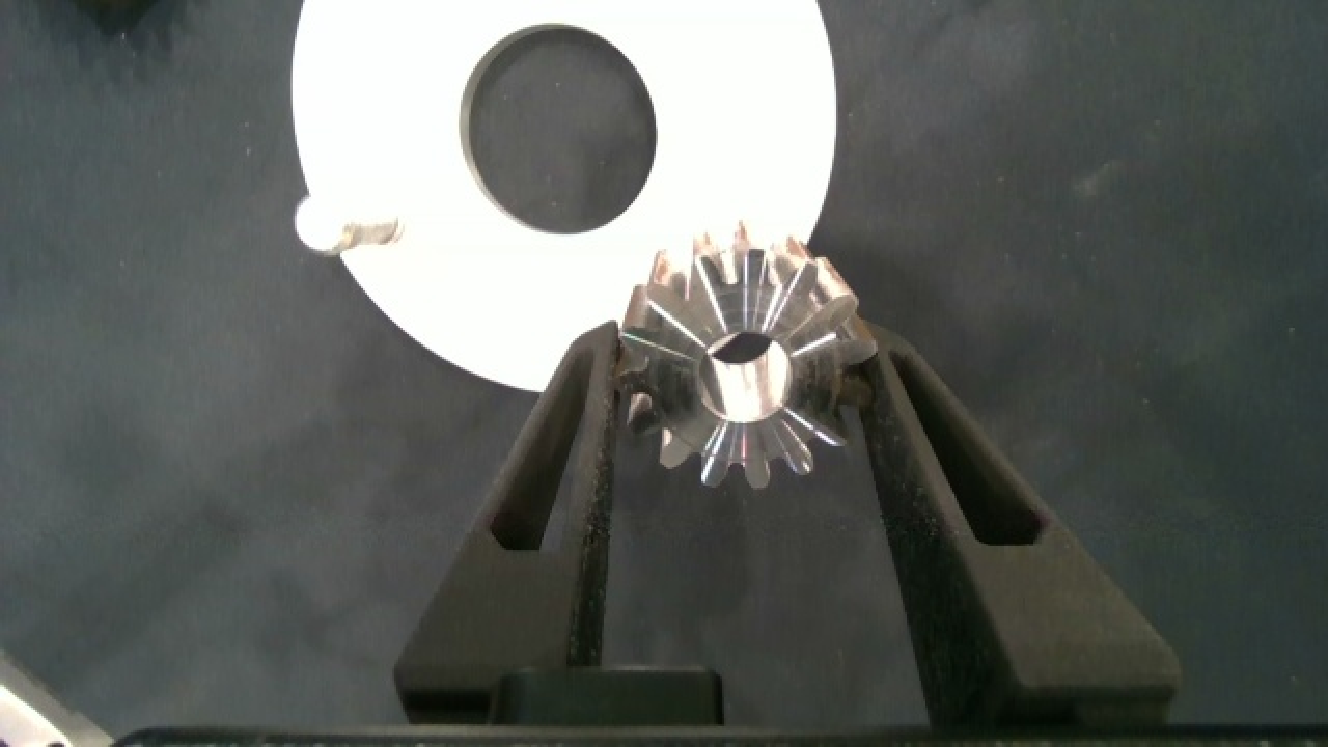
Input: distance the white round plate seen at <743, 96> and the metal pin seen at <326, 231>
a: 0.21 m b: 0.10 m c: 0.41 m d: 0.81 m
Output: b
